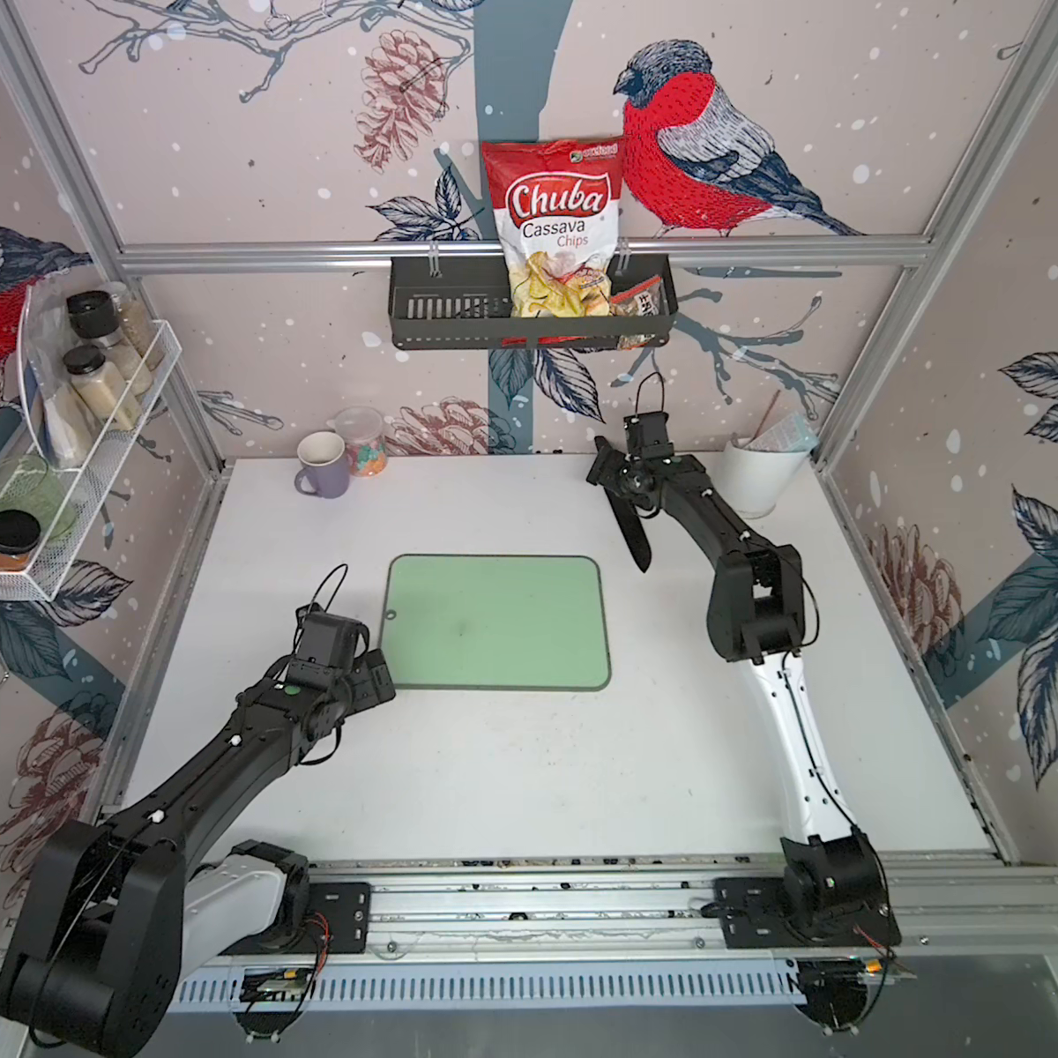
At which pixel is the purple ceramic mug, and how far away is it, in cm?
(323, 454), 113.6 cm
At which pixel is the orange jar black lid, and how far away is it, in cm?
(8, 540), 60.2 cm
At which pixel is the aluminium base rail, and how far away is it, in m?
(955, 906), 0.767 m
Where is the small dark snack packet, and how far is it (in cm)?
(647, 299), 87.0 cm
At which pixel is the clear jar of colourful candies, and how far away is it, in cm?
(361, 433), 115.1 cm
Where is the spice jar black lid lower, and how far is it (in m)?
(93, 376), 0.768 m
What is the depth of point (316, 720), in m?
0.62
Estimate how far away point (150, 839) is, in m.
0.44
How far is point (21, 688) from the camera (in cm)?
78.5
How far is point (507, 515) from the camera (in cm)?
113.7
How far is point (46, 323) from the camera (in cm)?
70.9
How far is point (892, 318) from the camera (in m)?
1.02
